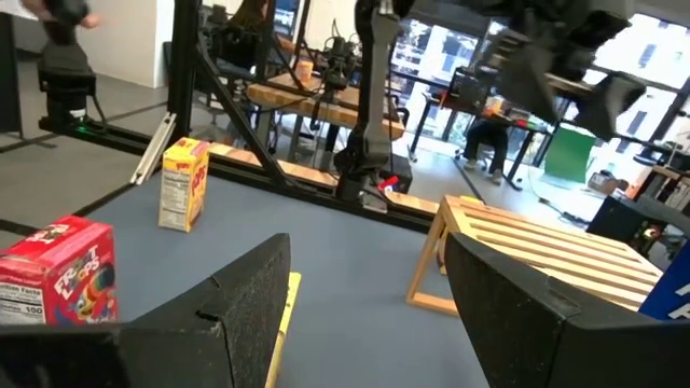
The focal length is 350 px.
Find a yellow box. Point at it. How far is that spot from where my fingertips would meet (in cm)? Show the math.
Where the fingertips would meet: pixel (376, 248), depth ≈ 10.9 cm
Yellow box: pixel (185, 156), depth ≈ 47.2 cm
Forward = object depth - fingertip depth = 47.2 - 10.9 = 36.3 cm
Right of the fingertips ≈ -22.5 cm
Down from the fingertips ≈ -6.3 cm
Straight-line distance = √(forward² + right² + down²) = √(36.3² + (-22.5)² + (-6.3)²) = 43.2 cm
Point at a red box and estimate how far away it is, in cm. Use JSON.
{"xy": [58, 264], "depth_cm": 25.1}
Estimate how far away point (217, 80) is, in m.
0.649
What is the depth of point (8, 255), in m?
0.241
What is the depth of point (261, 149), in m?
0.689
